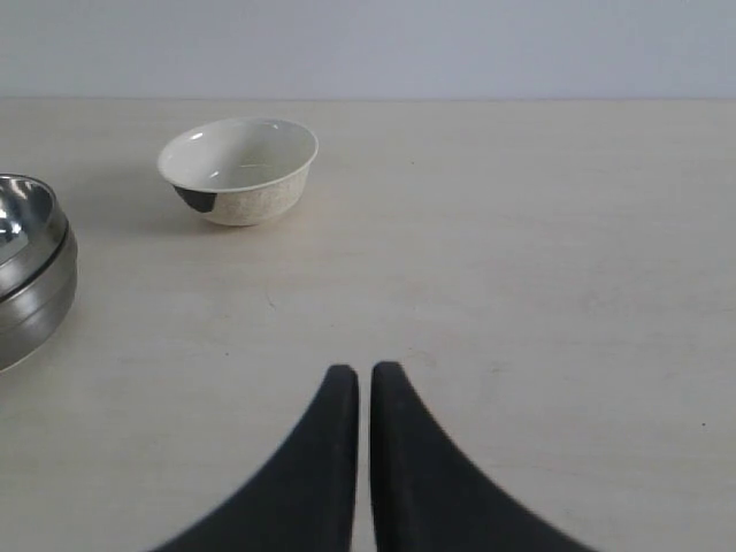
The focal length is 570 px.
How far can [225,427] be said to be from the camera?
31.1 cm

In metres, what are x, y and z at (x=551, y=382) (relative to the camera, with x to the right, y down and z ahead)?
(0.105, 0.074, 0.325)

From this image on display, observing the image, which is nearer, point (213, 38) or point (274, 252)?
point (274, 252)

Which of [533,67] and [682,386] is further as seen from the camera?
[533,67]

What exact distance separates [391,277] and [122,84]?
46.4 cm

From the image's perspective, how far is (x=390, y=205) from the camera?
48.0 cm

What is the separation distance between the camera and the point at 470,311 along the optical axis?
0.37 m

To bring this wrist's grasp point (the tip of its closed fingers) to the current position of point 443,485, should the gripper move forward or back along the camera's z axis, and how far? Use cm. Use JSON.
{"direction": "back", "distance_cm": 4.8}

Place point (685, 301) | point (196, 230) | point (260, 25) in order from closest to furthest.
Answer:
point (685, 301)
point (196, 230)
point (260, 25)

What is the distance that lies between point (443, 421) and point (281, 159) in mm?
277

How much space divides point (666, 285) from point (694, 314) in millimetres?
29

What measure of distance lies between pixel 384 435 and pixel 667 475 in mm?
252

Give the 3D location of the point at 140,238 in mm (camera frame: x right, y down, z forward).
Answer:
(-181, -12, 458)

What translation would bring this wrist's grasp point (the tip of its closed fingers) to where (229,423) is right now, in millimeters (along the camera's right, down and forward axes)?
(-75, 62, 193)

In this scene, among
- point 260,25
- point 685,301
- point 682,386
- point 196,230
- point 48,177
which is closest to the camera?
point 682,386

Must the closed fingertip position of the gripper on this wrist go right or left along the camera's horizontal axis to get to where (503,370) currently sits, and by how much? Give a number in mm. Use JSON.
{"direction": "right", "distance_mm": 81}

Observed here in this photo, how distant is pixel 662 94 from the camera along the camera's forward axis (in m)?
0.62

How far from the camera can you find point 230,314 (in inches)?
15.08

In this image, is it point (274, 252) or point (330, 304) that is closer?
point (330, 304)

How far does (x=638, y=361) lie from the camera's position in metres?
0.33

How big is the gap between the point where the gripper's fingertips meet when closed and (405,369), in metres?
0.22

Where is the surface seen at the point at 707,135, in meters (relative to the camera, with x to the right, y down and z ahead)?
(0.331, -0.115, 0.555)

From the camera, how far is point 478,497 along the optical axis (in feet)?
0.23

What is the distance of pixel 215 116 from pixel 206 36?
0.09 m

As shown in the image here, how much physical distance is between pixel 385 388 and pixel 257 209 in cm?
34.2

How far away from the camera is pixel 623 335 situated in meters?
0.35

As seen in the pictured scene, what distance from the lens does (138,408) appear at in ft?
1.06
